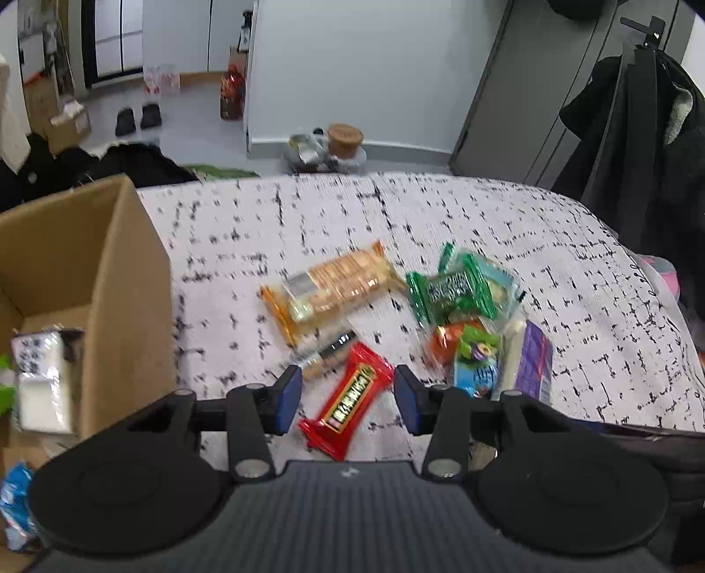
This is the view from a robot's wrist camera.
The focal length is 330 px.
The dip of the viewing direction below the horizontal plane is 51 degrees.
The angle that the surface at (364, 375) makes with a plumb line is 84 degrees.
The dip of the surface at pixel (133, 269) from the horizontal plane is 84 degrees.
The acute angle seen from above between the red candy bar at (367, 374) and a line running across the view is 59 degrees.
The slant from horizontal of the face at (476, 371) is 35 degrees.
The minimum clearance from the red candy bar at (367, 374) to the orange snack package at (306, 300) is 2.4 cm.
